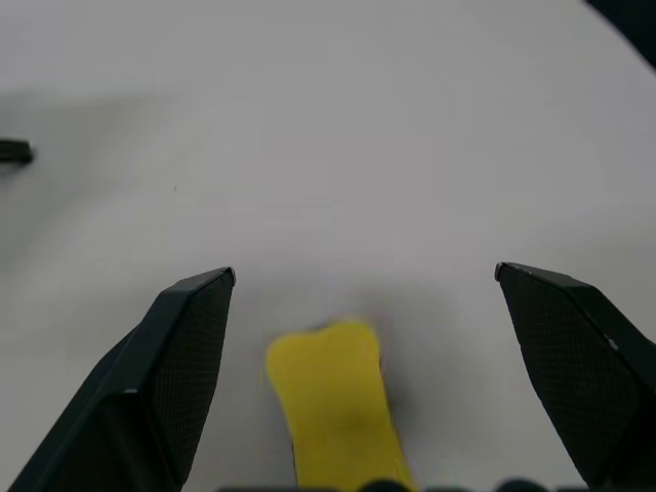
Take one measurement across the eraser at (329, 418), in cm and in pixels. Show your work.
Actual size ≈ 3.1 cm
Endpoints: (289, 429), (387, 403)
Apparent size = √((387 - 289)² + (429 - 403)²) = 101 px
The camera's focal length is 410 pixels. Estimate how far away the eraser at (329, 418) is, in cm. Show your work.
Distance = focal length × actual size / apparent size = 410 × 3.1 / 101 = 12.6 cm
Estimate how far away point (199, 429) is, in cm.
7.8
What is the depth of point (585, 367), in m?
0.070
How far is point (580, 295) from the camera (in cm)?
7.4
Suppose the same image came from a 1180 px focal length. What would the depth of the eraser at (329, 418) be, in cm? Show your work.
Distance = focal length × actual size / apparent size = 1180 × 3.1 / 101 = 36.2 cm
